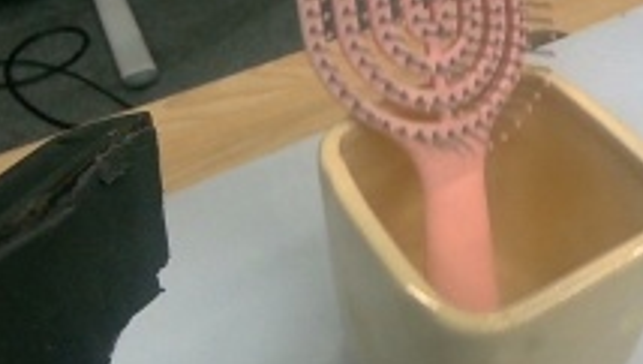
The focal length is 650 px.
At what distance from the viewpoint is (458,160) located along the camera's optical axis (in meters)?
0.190

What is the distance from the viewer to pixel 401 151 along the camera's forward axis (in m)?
0.204

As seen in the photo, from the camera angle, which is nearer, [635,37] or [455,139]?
[455,139]

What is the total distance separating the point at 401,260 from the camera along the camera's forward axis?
0.156 m

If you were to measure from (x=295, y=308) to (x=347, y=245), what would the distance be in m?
0.104

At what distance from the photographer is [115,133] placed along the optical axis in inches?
3.33

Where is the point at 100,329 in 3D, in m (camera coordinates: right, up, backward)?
(-0.025, -0.016, -0.081)

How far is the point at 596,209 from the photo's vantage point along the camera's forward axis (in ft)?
0.658

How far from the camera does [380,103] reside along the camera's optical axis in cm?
18.6

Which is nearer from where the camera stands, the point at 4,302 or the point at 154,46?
the point at 4,302

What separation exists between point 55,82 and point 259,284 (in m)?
1.282

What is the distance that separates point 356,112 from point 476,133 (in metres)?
0.037

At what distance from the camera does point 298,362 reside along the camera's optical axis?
0.265 meters

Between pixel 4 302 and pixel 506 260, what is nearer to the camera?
pixel 4 302

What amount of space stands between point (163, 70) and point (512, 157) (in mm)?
1302

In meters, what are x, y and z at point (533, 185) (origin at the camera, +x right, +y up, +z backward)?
(0.075, -0.001, -0.224)

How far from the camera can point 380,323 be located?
184 millimetres

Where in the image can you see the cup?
(506, 299)
